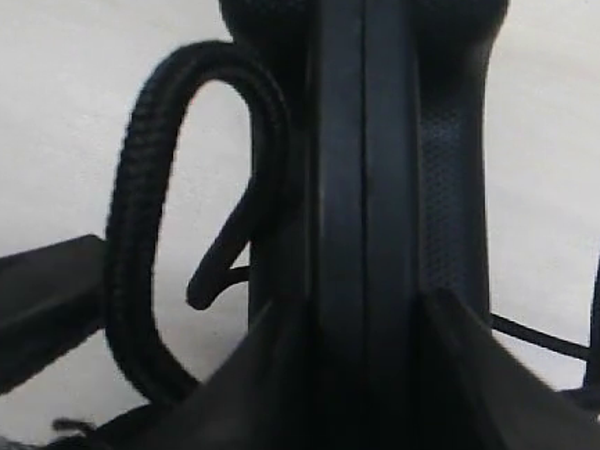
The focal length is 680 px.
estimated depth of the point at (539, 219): 12.8 in
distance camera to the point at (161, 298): 12.8 in
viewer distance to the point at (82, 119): 13.0 in
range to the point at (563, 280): 12.7 in
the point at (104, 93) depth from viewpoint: 13.1 in
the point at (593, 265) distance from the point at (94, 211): 9.4 in
